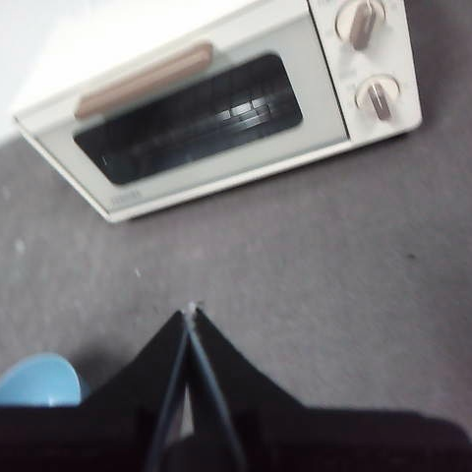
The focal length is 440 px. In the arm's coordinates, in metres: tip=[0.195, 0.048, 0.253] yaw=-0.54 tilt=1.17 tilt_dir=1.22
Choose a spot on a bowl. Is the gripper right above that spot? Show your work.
Bowl: pixel (37, 382)
Spot straight below the gripper: below the image
Error right in the image ~ -0.256 m
Error up in the image ~ 0.120 m
Image right, in the arm's axes = (cos(yaw), sin(yaw)) = (cos(-0.54), sin(-0.54)) = (0.858, -0.514)
Image up, in the arm's axes = (-sin(yaw), cos(yaw)) = (0.514, 0.858)
Move = error right * image right + error up * image up = -0.256 * (0.858, -0.514) + 0.120 * (0.514, 0.858) = (-0.158, 0.235) m
Target = tip + move = (0.195, 0.048) + (-0.158, 0.235) = (0.037, 0.283) m
Distance to move = sqrt((-0.158)**2 + 0.235**2) = 0.283 m
Lined up (within 0.02 m)? 0.283 >= 0.02, so no
